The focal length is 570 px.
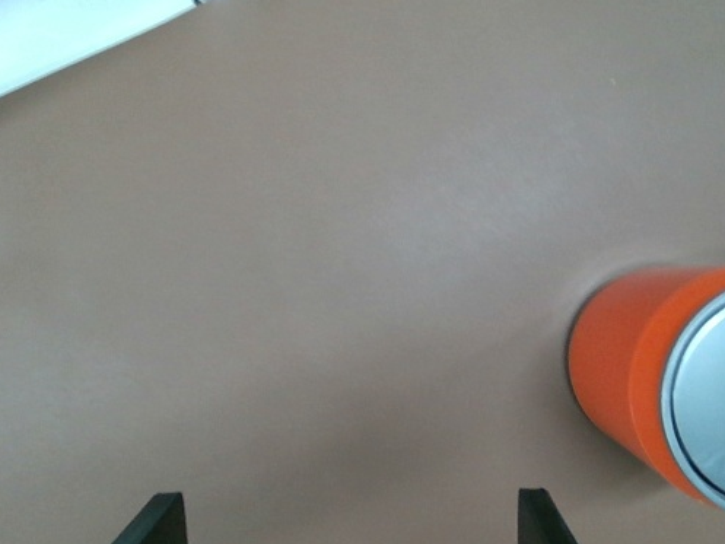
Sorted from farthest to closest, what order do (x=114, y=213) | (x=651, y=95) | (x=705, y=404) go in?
(x=114, y=213) > (x=651, y=95) > (x=705, y=404)

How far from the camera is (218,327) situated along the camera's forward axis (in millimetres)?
598

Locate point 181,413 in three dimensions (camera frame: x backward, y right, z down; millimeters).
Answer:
(-603, -192, 151)

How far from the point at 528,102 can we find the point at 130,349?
487 millimetres

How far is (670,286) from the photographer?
418 mm

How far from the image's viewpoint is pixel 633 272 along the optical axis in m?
0.556

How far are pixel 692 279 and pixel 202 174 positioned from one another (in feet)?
1.531

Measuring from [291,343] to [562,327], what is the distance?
0.918ft

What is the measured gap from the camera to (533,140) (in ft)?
1.859

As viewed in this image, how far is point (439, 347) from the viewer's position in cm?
57.7

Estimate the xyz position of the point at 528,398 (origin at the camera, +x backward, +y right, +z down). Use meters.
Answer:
(-0.568, 0.171, 0.131)

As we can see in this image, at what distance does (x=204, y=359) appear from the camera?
600 millimetres

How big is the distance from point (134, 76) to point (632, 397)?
22.22 inches

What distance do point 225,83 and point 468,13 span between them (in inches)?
10.18

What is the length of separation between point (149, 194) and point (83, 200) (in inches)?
2.83

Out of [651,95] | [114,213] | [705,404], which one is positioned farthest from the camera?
[114,213]

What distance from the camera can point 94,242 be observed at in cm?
61.0

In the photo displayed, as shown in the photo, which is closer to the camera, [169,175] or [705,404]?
[705,404]

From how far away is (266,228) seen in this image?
59.3cm

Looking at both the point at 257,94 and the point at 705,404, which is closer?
the point at 705,404

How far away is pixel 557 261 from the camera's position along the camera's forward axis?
565 mm

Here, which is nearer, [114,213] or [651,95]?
[651,95]

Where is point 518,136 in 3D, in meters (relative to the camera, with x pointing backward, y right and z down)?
(-0.568, 0.158, -0.137)
